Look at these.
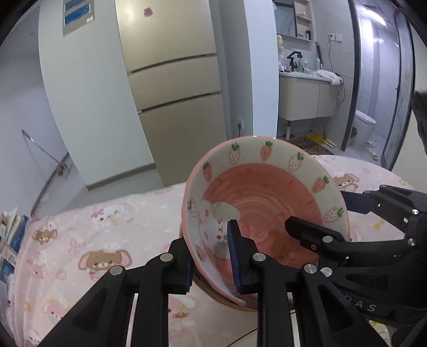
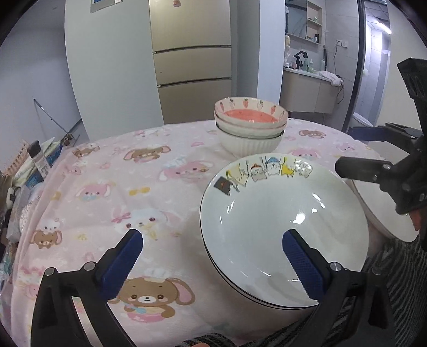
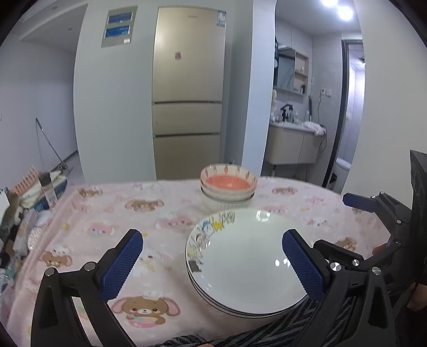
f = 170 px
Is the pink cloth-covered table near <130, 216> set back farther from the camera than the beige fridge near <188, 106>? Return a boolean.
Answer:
false
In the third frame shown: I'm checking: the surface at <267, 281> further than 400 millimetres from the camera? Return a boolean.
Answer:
false
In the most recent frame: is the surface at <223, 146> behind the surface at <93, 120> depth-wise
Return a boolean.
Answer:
true
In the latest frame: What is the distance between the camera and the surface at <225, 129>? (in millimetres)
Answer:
1848 millimetres from the camera.
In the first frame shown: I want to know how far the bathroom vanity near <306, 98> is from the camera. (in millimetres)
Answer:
The camera is 1199 millimetres from the bathroom vanity near <306, 98>.
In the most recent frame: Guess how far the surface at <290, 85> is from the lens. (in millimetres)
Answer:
About 1747 millimetres.
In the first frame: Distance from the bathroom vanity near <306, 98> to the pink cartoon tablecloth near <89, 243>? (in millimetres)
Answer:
I get 1613 millimetres.
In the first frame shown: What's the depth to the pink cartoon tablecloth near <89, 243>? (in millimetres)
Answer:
Somewhere near 195 millimetres.
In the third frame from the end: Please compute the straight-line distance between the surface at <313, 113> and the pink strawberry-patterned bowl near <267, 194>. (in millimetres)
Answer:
It comes to 1601 millimetres.
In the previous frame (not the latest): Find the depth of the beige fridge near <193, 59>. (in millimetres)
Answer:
It's 918 millimetres away.
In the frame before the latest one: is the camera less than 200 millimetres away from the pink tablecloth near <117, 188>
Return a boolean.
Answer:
false
